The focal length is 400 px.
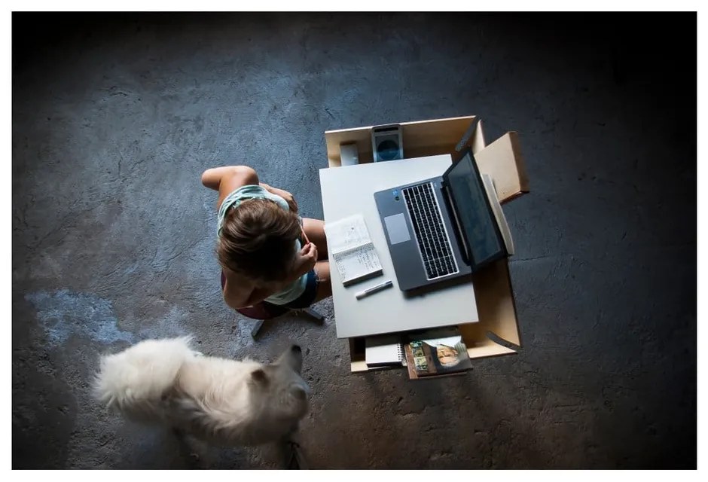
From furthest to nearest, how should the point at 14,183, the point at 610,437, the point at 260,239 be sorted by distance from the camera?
the point at 14,183 → the point at 610,437 → the point at 260,239

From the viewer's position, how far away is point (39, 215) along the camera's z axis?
2.29 m

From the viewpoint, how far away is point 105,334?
6.98ft

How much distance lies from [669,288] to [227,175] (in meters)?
2.28

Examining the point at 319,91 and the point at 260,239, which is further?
the point at 319,91

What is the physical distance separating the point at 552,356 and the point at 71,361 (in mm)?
2481

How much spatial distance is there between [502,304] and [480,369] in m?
0.69

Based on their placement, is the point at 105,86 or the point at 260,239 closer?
the point at 260,239

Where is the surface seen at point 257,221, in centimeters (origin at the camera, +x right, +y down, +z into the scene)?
(-27, -6, 112)

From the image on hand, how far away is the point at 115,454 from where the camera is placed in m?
2.01

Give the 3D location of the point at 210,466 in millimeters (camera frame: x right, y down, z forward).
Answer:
(-697, 1096, 1961)

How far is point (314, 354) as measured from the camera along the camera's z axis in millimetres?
2086

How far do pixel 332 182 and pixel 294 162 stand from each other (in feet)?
2.73

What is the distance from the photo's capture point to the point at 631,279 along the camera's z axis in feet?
7.01

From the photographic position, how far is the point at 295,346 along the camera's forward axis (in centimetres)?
158

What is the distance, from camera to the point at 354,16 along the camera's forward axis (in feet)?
8.08

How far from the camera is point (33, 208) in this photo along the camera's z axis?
2.30 meters

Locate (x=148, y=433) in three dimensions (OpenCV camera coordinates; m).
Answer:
(-1.02, 0.95, 2.00)

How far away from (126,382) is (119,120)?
1674 mm

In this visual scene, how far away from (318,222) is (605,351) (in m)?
1.60

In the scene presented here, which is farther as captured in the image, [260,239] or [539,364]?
[539,364]

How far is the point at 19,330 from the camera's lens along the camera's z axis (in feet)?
7.06

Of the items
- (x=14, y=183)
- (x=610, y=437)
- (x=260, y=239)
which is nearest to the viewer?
(x=260, y=239)
